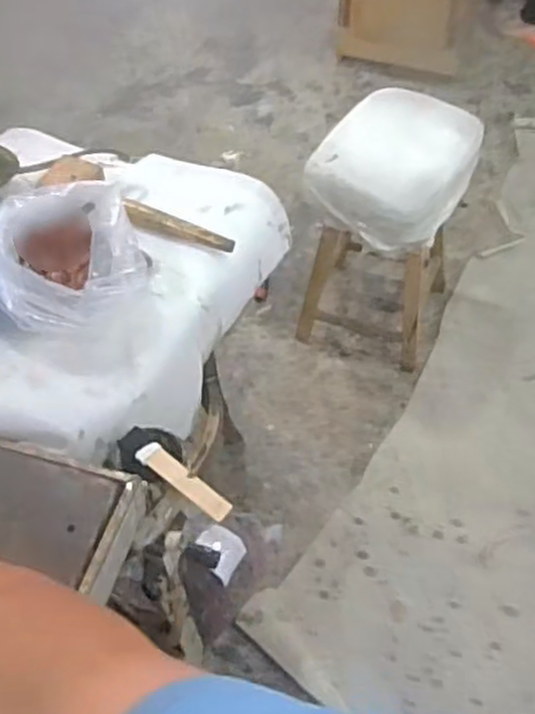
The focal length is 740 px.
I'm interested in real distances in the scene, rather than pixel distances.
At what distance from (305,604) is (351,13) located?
5.645ft

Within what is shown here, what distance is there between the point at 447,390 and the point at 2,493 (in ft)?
3.612

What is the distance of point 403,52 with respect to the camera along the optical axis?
226.0 cm

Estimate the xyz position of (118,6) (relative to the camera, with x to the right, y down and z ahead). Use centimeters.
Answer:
(-49.7, -116.5, 240.6)

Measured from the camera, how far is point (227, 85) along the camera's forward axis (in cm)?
237.7

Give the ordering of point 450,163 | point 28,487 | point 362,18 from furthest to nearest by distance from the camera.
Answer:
1. point 362,18
2. point 450,163
3. point 28,487

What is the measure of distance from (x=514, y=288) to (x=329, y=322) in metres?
0.517

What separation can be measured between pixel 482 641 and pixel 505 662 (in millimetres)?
50

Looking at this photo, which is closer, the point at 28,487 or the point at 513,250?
the point at 28,487

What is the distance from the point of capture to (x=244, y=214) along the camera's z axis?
41.46 inches

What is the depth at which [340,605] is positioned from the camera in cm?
141.0

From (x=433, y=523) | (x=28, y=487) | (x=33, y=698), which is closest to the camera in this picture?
(x=33, y=698)

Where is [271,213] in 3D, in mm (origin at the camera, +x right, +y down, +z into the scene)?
(5, -210, 1076)

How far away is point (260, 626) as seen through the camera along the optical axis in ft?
4.446

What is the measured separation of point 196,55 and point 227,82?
28.9 centimetres

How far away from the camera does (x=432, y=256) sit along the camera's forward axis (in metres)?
1.673

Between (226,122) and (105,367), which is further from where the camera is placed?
(226,122)

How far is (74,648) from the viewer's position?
0.994 feet

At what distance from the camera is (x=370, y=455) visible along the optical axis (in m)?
1.589

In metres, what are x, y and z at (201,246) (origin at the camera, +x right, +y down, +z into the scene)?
(-0.089, -0.150, 1.001)

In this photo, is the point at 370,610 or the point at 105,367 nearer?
the point at 105,367

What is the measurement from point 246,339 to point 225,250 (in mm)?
719

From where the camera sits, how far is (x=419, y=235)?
4.242ft
